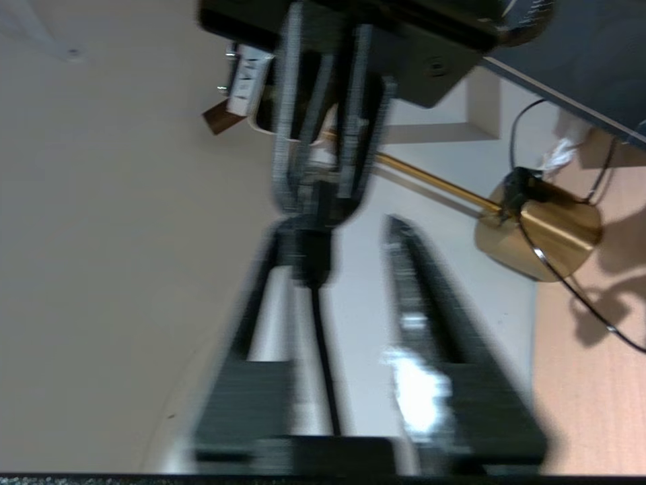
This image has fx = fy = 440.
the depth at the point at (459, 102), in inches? 30.0 inches.
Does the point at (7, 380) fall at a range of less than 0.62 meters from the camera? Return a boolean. True
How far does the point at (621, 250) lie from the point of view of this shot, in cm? 52.4 centimeters.
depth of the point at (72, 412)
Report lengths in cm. 36.5 centimeters.
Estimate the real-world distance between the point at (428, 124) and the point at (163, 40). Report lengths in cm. 42.5 centimeters.
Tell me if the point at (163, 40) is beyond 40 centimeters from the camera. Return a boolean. True
